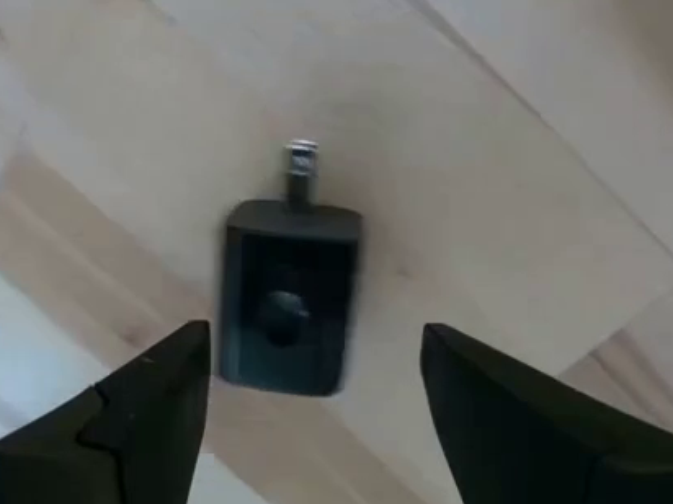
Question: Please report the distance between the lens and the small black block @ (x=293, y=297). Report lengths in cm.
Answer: I'd say 12.0 cm.

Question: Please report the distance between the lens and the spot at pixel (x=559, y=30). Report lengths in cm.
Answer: I'd say 13.0 cm.

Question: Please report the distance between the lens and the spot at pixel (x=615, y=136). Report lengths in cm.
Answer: I'd say 13.8 cm.

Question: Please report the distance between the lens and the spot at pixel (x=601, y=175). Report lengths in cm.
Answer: I'd say 14.1 cm.

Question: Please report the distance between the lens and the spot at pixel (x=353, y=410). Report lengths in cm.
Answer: I'd say 16.1 cm.

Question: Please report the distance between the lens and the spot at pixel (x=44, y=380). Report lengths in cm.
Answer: I'd say 15.9 cm.

